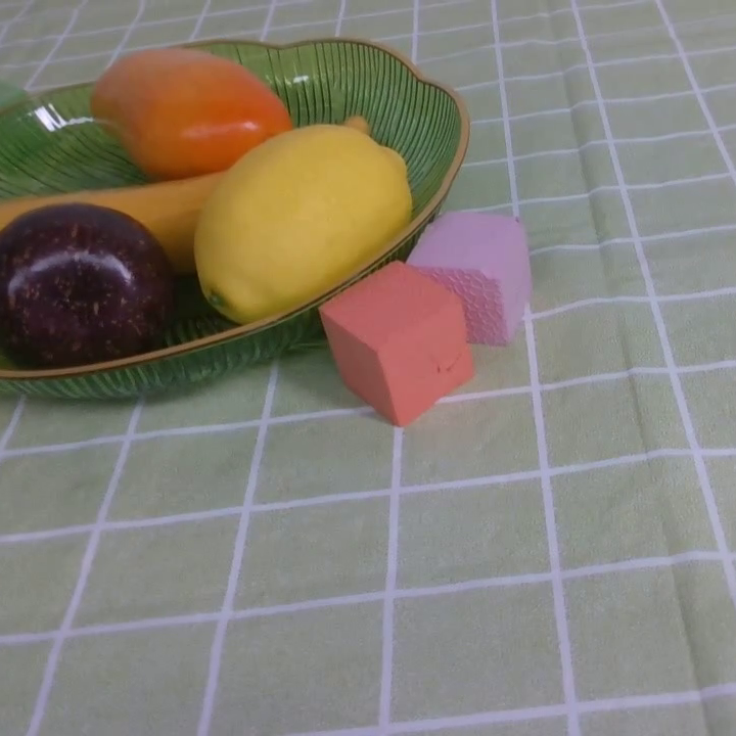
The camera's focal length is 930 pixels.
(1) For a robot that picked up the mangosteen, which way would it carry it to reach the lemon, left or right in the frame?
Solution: right
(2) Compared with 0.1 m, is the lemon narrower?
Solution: yes
